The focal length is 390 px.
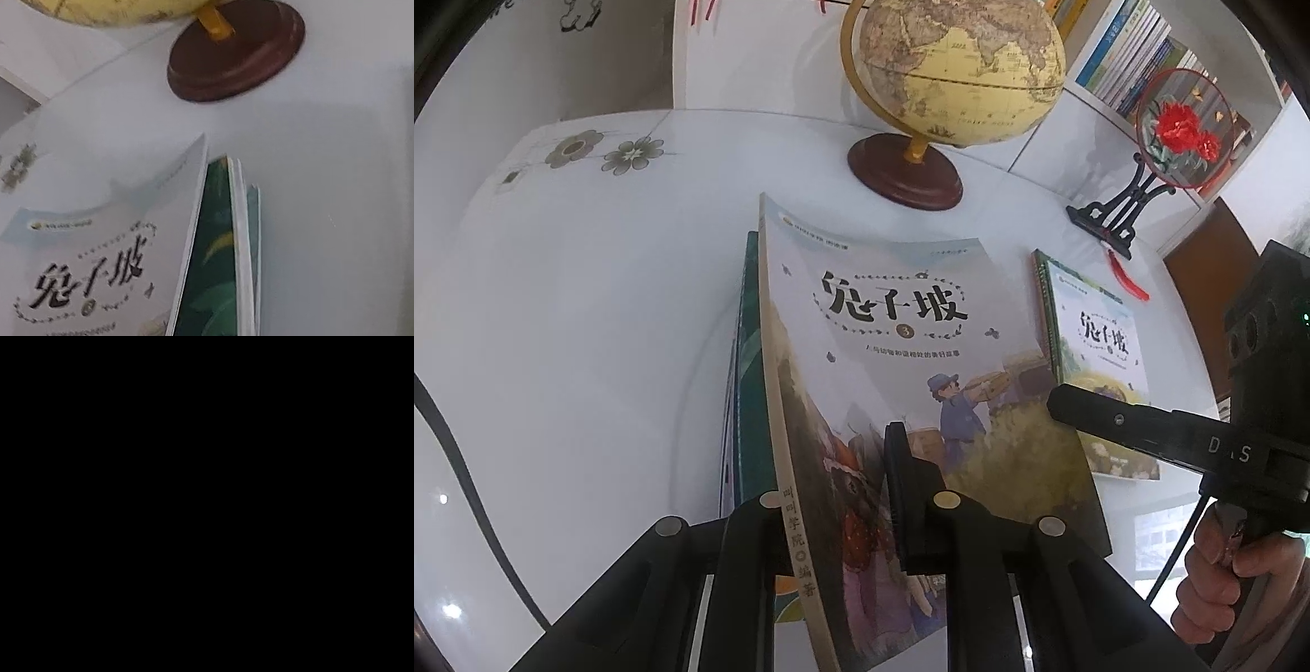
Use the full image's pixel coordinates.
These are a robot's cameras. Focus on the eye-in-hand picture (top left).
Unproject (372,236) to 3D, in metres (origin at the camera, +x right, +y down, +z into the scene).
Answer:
(0.091, 0.031, 0.195)

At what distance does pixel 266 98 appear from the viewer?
0.295 meters

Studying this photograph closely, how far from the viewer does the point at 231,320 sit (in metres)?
0.161

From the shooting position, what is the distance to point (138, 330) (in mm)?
149

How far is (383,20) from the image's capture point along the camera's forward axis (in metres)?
0.282

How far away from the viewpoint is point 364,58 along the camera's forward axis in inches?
10.57

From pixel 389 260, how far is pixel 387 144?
0.245 feet

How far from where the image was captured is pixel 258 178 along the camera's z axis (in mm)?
256

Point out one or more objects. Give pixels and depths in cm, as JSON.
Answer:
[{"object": "green book", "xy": [209, 314], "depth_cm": 16.8}]

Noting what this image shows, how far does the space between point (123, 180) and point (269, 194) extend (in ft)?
0.465

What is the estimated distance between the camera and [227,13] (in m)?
0.353

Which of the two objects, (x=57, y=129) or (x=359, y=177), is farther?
(x=57, y=129)

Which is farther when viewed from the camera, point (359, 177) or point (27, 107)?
point (27, 107)

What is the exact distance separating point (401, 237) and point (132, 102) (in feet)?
0.965

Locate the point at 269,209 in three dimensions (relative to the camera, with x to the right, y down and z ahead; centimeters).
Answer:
(3.9, 2.4, 23.8)

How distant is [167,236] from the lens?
0.179 meters

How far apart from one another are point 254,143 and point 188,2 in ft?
0.358

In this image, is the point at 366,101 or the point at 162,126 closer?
the point at 366,101
